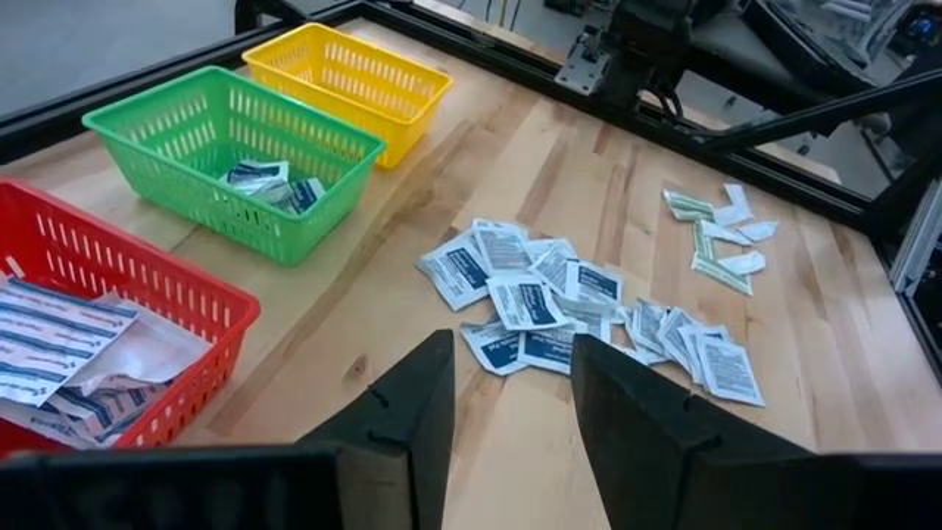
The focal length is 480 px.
Input: If this image were spun half a turn, would the gripper appear left of the striped white-and-blue packet at (61, 329)?
[A] yes [B] no
Output: [A] yes
Input: With pixel x increasing to the right, is the image centre's x minus the striped white-and-blue packet at (61, 329)'s x-coordinate positive or negative?
[A] positive [B] negative
Output: [A] positive
